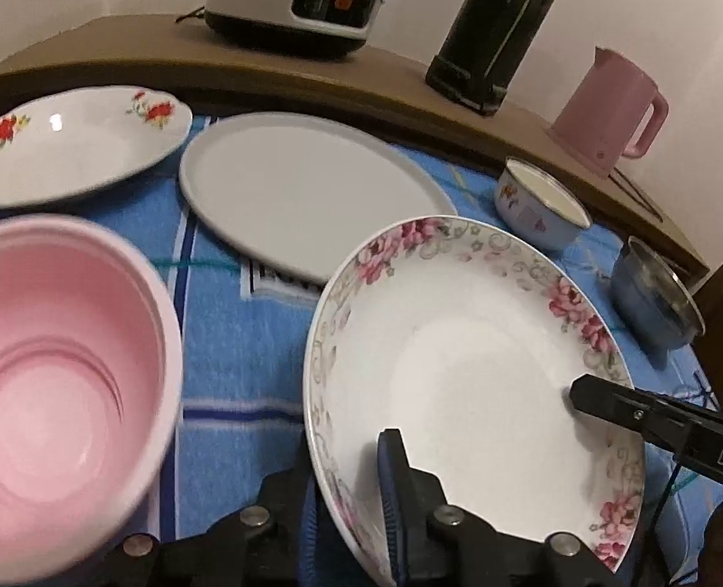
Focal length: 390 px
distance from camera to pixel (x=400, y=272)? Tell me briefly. Estimated at 0.167m.
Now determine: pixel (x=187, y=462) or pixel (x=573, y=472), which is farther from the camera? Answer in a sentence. Pixel (x=573, y=472) is deeper.
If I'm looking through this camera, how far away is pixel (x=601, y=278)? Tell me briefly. Looks like 0.361m.
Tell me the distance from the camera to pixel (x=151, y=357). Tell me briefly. Close to 0.100m.
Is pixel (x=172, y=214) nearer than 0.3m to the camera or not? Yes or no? yes
